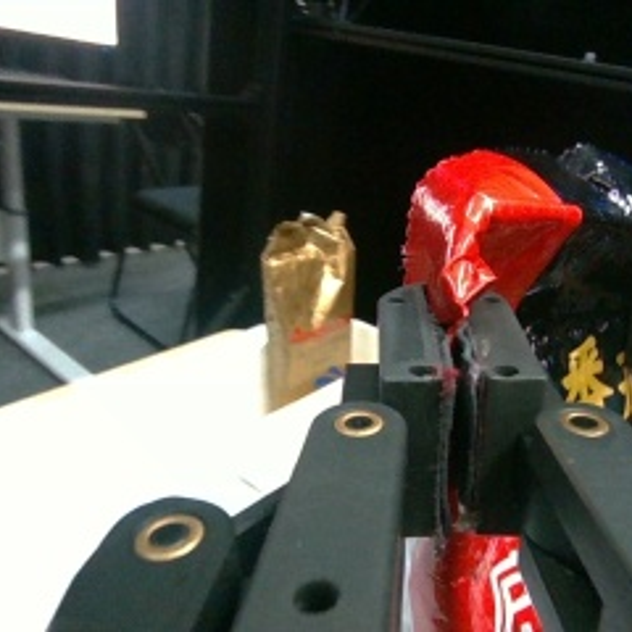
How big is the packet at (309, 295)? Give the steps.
Physical size ≈ 13.3 cm
Opposite edges: (306, 215), (313, 392)
Size in pixels = sqrt((313 - 306)^2 + (392 - 215)^2) = 177 px
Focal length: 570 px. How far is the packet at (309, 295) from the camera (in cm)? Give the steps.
Distance from the camera = focal length * physical size / size in pixels = 570 * 13.3 / 177 = 42.8 cm
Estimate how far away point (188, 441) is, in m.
0.448
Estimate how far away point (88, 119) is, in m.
1.166
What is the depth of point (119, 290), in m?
2.175
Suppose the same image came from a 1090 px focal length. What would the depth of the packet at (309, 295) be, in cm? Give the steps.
Distance from the camera = focal length * physical size / size in pixels = 1090 * 13.3 / 177 = 81.9 cm
